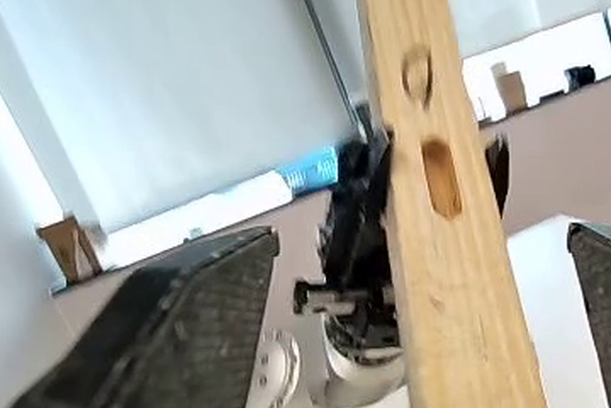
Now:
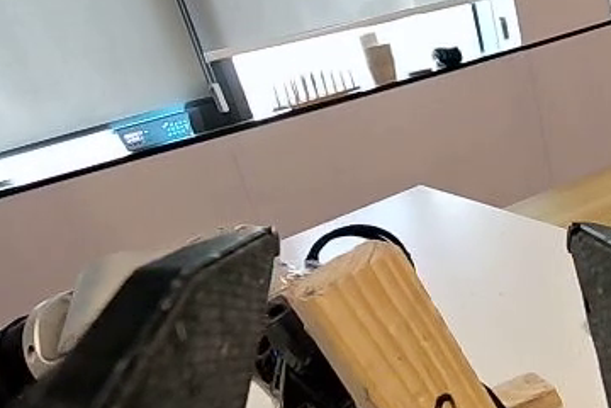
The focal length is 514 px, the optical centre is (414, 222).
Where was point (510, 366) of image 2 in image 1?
out of view
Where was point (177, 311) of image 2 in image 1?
on the gripper
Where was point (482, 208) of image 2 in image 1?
out of view
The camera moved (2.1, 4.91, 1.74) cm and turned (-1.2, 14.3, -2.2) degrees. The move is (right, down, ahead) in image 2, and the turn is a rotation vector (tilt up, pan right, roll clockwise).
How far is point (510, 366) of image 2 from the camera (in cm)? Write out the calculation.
In image 1: out of view, so can't triangulate
Depth by eye ~ 47.9 cm
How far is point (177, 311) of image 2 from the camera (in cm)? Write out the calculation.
In image 1: it moves with the camera, so can't triangulate
Depth by eye ~ 6.8 cm
